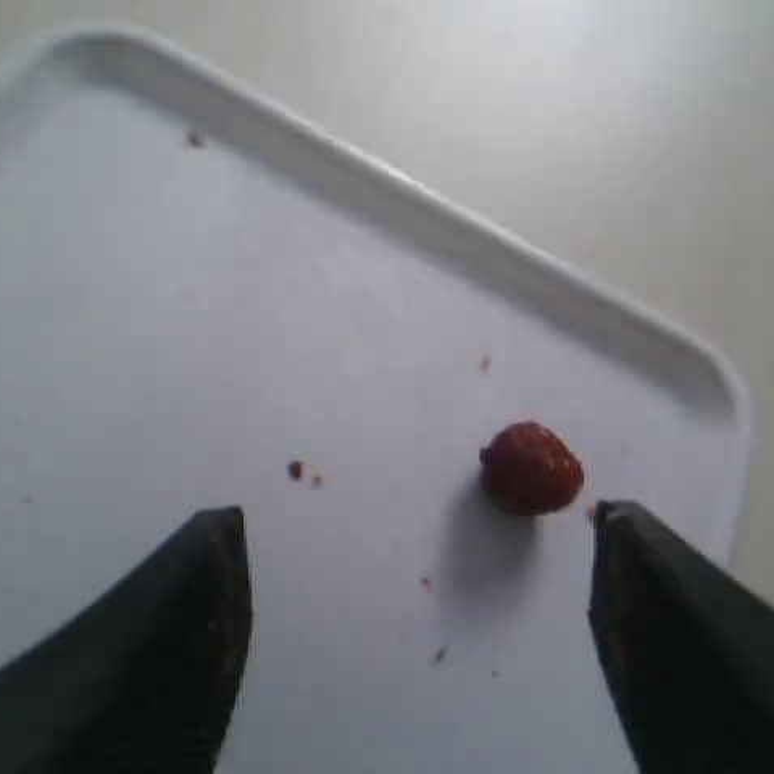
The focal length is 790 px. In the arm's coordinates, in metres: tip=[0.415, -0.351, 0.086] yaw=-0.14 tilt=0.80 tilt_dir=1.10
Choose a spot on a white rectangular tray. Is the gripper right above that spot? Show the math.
White rectangular tray: at (141, 291)
Where the gripper would land: (293, 607)
Error right in the picture ≈ -0.048 m
Error up in the picture ≈ 0.086 m
Picture right, in the arm's axes = (cos(yaw), sin(yaw)) = (cos(-0.14), sin(-0.14)) = (0.990, -0.140)
Picture up, in the arm's axes = (-sin(yaw), cos(yaw)) = (0.140, 0.990)
Move = error right × picture right + error up × picture up = -0.048 × (0.990, -0.140) + 0.086 × (0.140, 0.990) = (-0.035, 0.092) m
Goal = tip + move = (0.415, -0.351) + (-0.035, 0.092) = (0.380, -0.259) m
Distance to move = √((-0.035)² + 0.092²) = 0.098 m
Lined up (within 0.02 m)? 0.098 ≥ 0.02, so no
